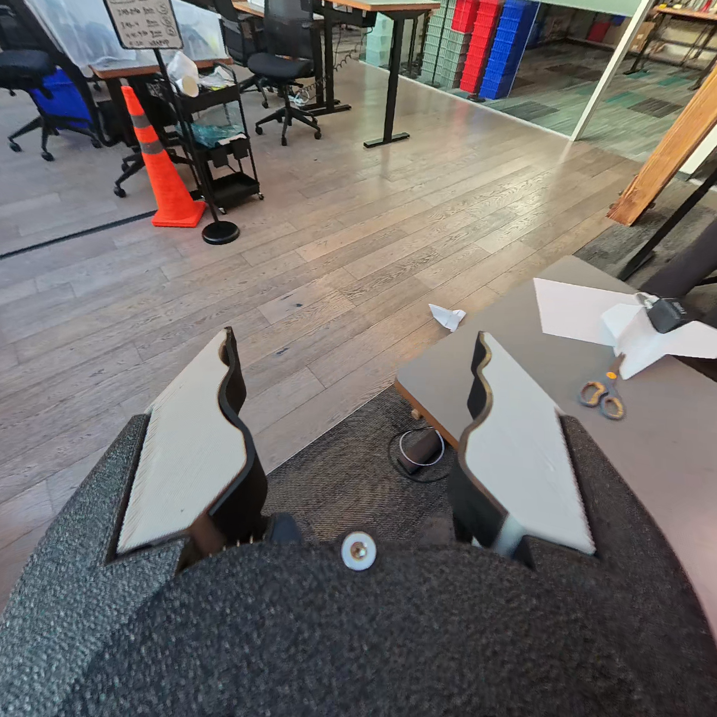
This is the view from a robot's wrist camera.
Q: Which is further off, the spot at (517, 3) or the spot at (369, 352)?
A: The spot at (517, 3).
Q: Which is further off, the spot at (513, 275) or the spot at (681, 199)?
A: The spot at (681, 199).
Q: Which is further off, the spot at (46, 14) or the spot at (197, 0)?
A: The spot at (197, 0).
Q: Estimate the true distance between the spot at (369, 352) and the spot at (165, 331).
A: 107cm.
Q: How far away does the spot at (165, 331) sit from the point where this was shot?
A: 156cm.
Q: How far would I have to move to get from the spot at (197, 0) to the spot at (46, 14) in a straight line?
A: 330cm.
